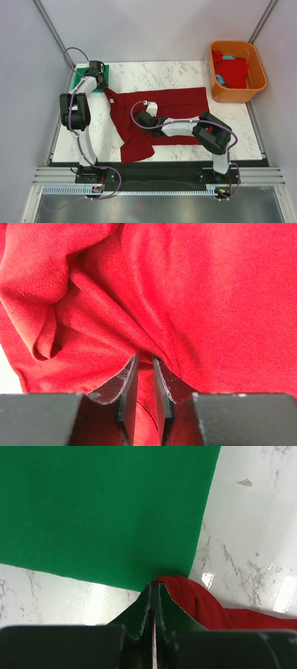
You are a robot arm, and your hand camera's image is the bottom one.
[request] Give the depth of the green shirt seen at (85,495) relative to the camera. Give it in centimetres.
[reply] about 14.3 centimetres
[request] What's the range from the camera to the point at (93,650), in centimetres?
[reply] about 3.2 centimetres
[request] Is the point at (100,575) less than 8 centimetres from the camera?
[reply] no
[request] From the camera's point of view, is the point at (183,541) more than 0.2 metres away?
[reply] no
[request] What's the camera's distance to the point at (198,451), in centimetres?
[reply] about 14.4 centimetres
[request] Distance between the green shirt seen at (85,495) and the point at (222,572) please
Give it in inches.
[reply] about 5.1 inches
